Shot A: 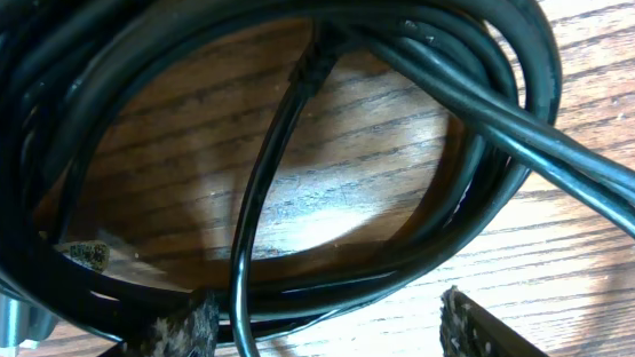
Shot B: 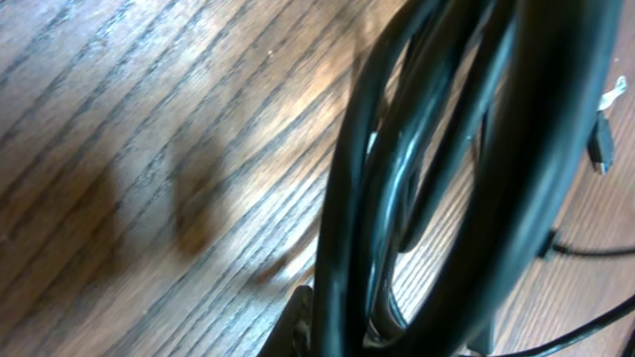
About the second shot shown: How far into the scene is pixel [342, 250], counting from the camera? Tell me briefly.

By my estimate, pixel [342, 250] is 0.081 m from the camera.

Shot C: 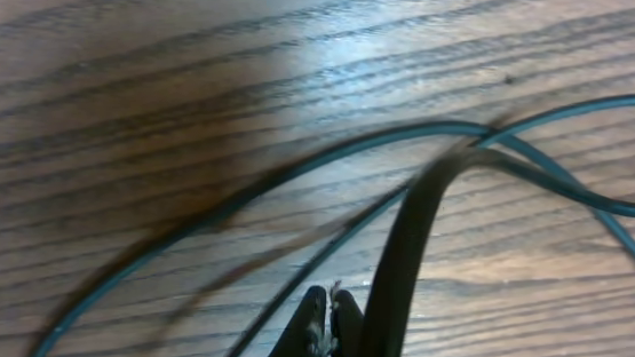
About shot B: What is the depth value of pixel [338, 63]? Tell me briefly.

Pixel [338, 63] appears at a camera distance of 0.126 m.

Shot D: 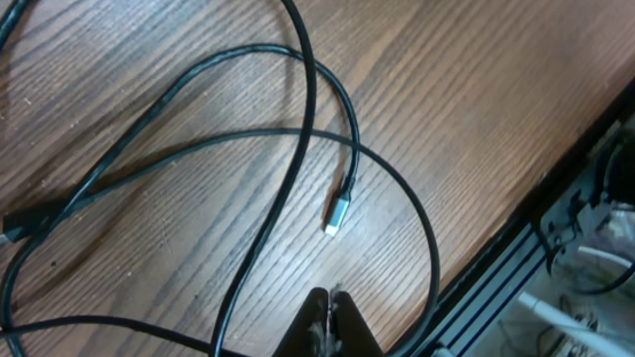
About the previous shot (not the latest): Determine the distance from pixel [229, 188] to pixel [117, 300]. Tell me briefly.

From pixel [229, 188] to pixel [117, 300] it is 0.047 m.

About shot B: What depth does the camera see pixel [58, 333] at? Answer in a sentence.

Relative to the camera, pixel [58, 333] sits at a depth of 0.098 m.

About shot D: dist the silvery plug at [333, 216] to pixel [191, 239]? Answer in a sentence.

The real-world distance between the silvery plug at [333, 216] and pixel [191, 239] is approximately 0.090 m.

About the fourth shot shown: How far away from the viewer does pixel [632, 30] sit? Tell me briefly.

Pixel [632, 30] has a depth from the camera of 0.326 m.

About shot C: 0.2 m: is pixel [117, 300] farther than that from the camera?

no

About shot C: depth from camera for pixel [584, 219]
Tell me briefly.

The camera is separated from pixel [584, 219] by 0.134 m.

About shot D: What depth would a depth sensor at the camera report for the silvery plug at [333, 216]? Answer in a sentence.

Seen from the camera, the silvery plug at [333, 216] lies at a depth of 0.250 m.

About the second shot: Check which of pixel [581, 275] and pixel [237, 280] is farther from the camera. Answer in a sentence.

Comparing pixel [237, 280] and pixel [581, 275], the more distant object is pixel [581, 275].

